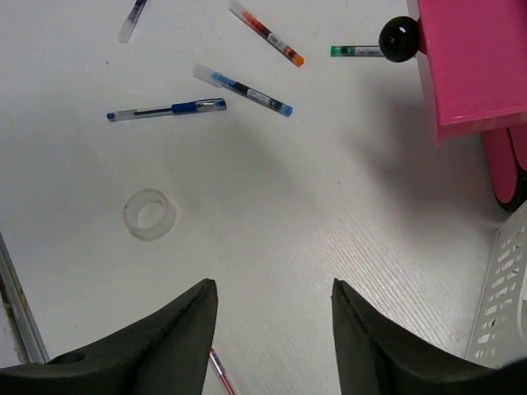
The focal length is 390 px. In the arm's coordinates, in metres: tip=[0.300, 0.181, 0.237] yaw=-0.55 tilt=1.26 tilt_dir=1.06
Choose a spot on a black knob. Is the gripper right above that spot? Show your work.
Black knob: at (400, 39)
Spot straight below the gripper: (314, 352)
Error right in the picture: about 0.075 m
Error up in the picture: about 0.202 m
Picture right, in the arm's axes = (cos(yaw), sin(yaw)) = (cos(-0.55), sin(-0.55)) = (0.853, -0.523)
Picture up, in the arm's axes = (-sin(yaw), cos(yaw)) = (0.523, 0.853)
Move = error right * picture right + error up * picture up = 0.075 * (0.853, -0.523) + 0.202 * (0.523, 0.853) = (0.170, 0.133) m
Goal = tip + move = (0.300, 0.181) + (0.170, 0.133) = (0.470, 0.314) m
Length of the move = sqrt(0.170^2 + 0.133^2) = 0.216 m
Lined up (within 0.02 m)? 0.216 >= 0.02, so no
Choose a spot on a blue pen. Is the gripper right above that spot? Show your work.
Blue pen: at (211, 104)
Spot straight below the gripper: (314, 352)
Error right in the picture: about -0.115 m
Error up in the picture: about 0.280 m
Picture right, in the arm's axes = (cos(yaw), sin(yaw)) = (cos(-0.55), sin(-0.55)) = (0.853, -0.523)
Picture up, in the arm's axes = (-sin(yaw), cos(yaw)) = (0.523, 0.853)
Move = error right * picture right + error up * picture up = -0.115 * (0.853, -0.523) + 0.280 * (0.523, 0.853) = (0.048, 0.299) m
Goal = tip + move = (0.300, 0.181) + (0.048, 0.299) = (0.348, 0.480) m
Length of the move = sqrt(0.048^2 + 0.299^2) = 0.303 m
Lined up (within 0.02 m)? 0.303 >= 0.02, so no
